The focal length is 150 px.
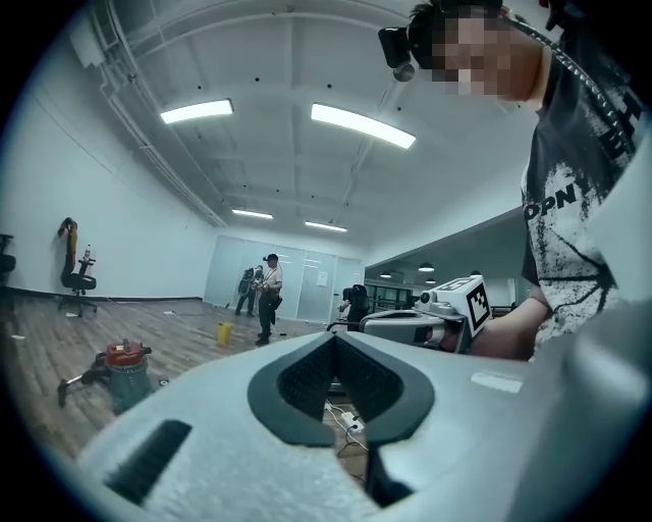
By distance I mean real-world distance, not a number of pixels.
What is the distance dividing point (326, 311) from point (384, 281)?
2272 millimetres

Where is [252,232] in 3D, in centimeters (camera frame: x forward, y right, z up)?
(495.5, -268.8, 94.1)

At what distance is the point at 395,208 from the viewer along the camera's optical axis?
3.96 m

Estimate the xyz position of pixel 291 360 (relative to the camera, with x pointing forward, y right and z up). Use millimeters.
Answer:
(68, -19, -50)

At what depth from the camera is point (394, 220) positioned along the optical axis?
3991mm

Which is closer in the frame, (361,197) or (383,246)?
(361,197)

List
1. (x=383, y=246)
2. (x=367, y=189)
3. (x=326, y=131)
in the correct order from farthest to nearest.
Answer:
1. (x=383, y=246)
2. (x=367, y=189)
3. (x=326, y=131)

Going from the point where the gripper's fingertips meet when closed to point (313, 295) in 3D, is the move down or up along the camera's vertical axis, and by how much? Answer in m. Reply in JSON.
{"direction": "down", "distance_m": 1.120}

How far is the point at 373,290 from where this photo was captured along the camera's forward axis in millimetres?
5136

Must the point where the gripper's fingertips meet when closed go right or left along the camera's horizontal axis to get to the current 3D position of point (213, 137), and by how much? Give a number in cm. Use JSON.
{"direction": "left", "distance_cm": 242.2}

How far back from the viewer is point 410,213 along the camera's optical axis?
3.36 meters

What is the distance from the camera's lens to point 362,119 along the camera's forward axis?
1.31m

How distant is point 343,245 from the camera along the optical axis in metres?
5.47

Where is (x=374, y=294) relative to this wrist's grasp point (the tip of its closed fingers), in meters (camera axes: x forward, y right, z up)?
(4.973, 1.498, -1.104)

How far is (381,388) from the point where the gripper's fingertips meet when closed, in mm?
52

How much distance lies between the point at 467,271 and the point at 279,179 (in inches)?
239.68

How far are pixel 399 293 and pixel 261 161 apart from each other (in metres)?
5.57

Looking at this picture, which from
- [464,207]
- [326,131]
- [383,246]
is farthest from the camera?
[383,246]

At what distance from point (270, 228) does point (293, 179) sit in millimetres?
2116

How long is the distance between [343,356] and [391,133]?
2106mm

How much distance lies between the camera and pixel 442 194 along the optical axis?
237.8 centimetres

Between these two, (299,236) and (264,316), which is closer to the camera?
(264,316)

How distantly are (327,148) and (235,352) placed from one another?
4.03 meters

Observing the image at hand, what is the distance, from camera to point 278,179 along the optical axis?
358.2 cm

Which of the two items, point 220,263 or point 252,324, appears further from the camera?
point 220,263

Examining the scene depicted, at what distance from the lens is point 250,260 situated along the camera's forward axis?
484.0cm

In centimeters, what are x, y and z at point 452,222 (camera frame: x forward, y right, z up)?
(213.0, 203.2, 62.1)
